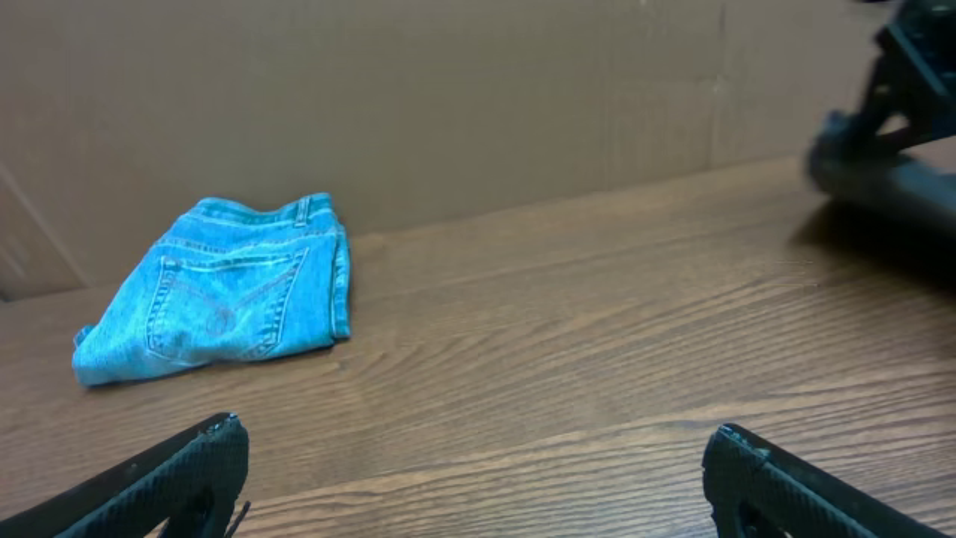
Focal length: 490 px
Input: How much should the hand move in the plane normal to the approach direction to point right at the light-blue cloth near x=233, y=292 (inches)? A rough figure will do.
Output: left: 9 inches; down: 6 inches
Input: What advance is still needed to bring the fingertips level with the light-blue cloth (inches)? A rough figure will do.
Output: ~13 inches
